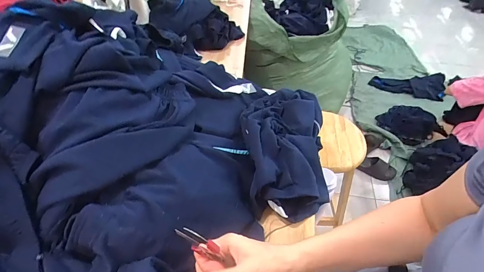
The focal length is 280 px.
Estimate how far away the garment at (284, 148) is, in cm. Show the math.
Edges: (281, 89), (292, 222)
Actual span ≈ 29.0 cm
Span in the image = √((292 - 281)² + (222 - 89)²) = 133 px
Distance from the camera = focal length · actual span / span in the image = 280 · 29.0 / 133 = 61.1 cm
